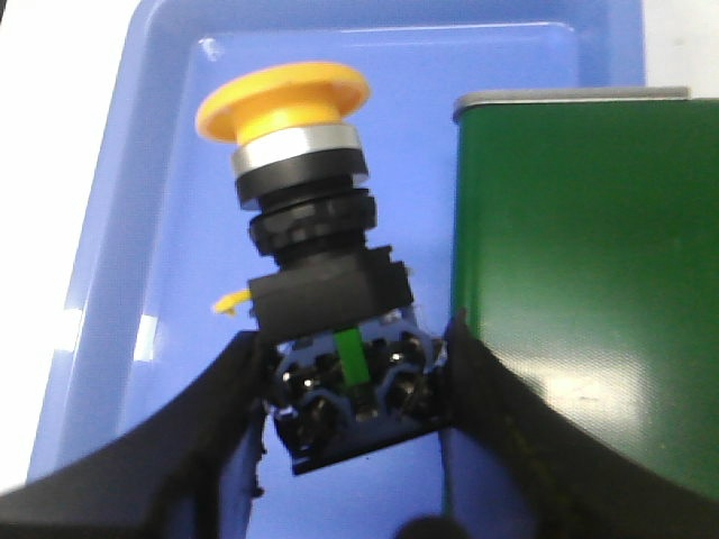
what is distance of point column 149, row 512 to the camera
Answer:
Its depth is about 58 millimeters.
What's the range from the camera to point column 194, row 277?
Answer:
The camera is 292 millimeters from point column 194, row 277.
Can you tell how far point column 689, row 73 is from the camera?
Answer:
Looks like 260 millimeters.
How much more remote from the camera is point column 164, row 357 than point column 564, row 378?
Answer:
It's 106 millimeters deeper.
